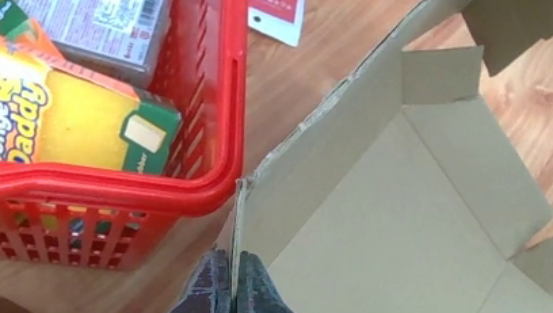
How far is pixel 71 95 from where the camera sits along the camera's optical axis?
0.989ft

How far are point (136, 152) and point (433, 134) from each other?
0.907 feet

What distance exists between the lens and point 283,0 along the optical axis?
0.625 m

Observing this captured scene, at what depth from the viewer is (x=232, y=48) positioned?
28.3 centimetres

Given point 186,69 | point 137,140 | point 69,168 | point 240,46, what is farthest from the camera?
point 186,69

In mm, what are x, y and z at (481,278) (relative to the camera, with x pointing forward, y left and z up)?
(522, -180, -108)

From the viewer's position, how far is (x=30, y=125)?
29.9 centimetres

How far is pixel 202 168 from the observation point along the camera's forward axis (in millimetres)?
273

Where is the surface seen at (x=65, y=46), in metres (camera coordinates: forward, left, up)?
(0.418, 0.152, 0.079)

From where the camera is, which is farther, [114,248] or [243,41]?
[114,248]

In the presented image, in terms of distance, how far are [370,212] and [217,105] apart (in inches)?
9.54

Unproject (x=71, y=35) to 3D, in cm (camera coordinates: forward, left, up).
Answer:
(42.1, 14.9, 8.7)

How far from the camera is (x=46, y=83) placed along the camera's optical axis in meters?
0.297

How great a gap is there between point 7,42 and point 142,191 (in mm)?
130

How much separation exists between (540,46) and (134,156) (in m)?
0.567

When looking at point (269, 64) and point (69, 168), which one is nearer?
point (69, 168)

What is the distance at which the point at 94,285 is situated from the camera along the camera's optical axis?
0.447 m

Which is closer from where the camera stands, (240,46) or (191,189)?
(191,189)

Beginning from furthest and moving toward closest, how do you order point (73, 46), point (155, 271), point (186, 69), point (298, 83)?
point (298, 83), point (155, 271), point (73, 46), point (186, 69)

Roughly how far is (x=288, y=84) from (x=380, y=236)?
0.613 ft

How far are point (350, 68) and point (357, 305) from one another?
0.858 feet

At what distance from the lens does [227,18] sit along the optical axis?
0.290 meters

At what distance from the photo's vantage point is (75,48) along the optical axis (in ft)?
1.373
